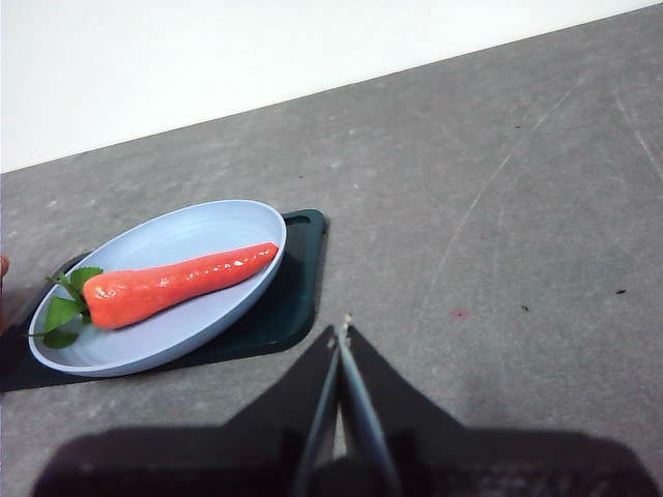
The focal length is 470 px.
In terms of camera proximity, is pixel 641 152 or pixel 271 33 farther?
pixel 271 33

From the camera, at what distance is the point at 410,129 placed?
0.530m

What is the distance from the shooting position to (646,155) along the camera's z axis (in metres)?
0.365

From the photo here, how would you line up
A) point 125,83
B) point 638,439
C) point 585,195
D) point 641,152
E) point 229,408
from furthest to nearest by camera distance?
point 125,83 → point 641,152 → point 585,195 → point 229,408 → point 638,439

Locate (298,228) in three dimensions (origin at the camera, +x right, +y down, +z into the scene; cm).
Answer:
(-3.6, -1.7, 41.0)

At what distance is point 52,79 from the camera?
752 millimetres

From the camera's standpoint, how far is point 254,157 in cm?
58.8

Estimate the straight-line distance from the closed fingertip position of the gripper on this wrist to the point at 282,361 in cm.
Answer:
17.7

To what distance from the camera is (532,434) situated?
5.7cm

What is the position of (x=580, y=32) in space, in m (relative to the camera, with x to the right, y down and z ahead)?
(0.330, -0.295, 0.642)

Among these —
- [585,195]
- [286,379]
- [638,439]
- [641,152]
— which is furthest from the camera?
[641,152]

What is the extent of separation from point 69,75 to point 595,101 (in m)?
0.749

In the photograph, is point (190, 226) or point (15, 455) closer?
point (15, 455)

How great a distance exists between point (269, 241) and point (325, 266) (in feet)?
0.166

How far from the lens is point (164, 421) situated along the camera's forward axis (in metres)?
0.278

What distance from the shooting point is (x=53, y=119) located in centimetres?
78.9

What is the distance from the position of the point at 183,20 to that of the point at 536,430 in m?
0.713

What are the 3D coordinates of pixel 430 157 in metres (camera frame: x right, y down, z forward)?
(0.090, -0.089, 0.462)

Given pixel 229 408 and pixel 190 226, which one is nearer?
pixel 229 408

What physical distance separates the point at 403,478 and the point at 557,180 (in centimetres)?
35.7

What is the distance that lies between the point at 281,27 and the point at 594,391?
0.648m

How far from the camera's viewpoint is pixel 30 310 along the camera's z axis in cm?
42.1

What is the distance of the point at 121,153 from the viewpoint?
751mm

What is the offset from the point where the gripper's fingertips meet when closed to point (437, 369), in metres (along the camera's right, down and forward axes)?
(0.053, 0.038, 0.135)

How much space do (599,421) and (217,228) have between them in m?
0.324

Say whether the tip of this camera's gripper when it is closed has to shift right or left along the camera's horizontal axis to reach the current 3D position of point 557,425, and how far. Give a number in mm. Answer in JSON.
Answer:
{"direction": "right", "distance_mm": 99}

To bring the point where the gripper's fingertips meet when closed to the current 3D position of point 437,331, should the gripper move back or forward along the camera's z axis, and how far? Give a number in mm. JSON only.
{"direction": "forward", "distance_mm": 156}
